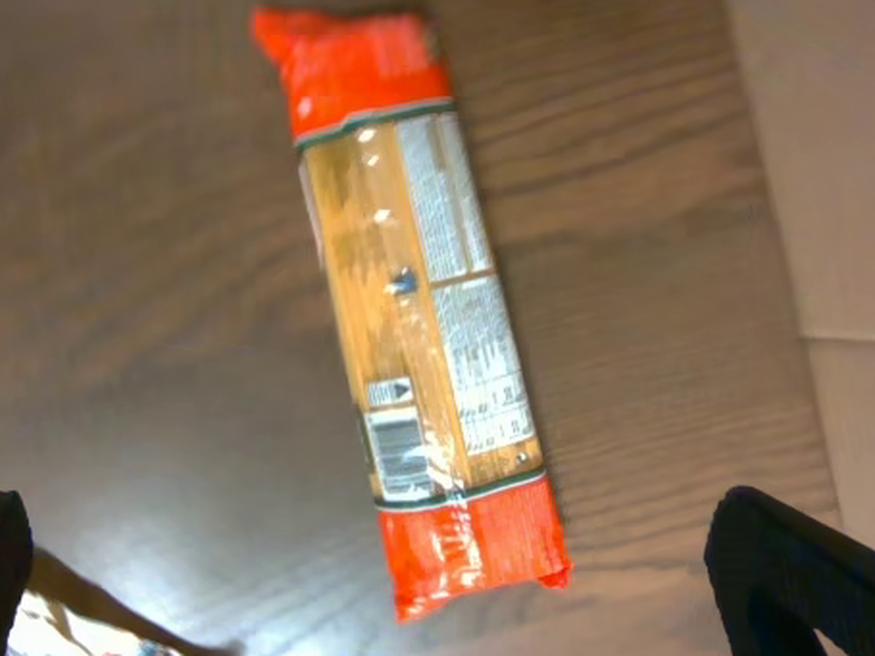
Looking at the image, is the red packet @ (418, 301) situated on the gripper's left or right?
right
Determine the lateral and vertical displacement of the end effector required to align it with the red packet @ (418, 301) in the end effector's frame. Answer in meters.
The sideways and vertical offset from the gripper's axis to the red packet @ (418, 301) is 0.020 meters to the right and 0.043 meters down.
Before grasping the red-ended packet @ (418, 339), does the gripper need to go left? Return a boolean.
false
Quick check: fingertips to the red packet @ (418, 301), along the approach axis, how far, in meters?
The red packet @ (418, 301) is 0.196 meters ahead.
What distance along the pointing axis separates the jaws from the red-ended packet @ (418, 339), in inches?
About 7.5 inches, forward only.
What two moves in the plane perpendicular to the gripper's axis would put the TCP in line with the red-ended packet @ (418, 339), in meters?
Move the gripper 0.020 meters to the right and 0.060 meters down.
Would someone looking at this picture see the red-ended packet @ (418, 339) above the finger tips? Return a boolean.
True.
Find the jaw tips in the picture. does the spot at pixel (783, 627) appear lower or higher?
In the picture, the spot at pixel (783, 627) appears lower than the jaw tips.
